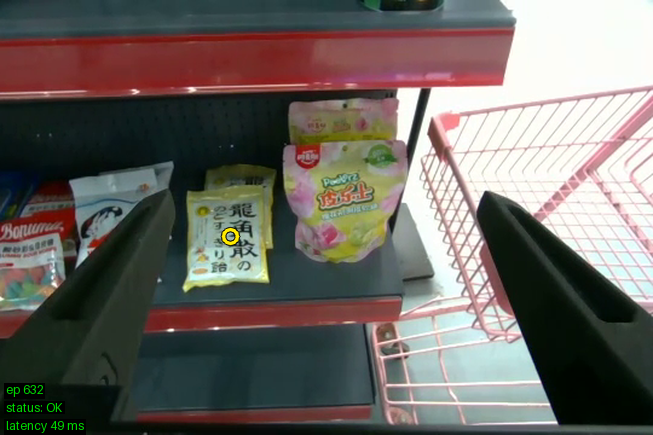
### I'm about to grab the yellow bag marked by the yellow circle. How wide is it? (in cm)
12.1 cm

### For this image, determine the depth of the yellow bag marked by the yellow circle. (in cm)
64.4 cm

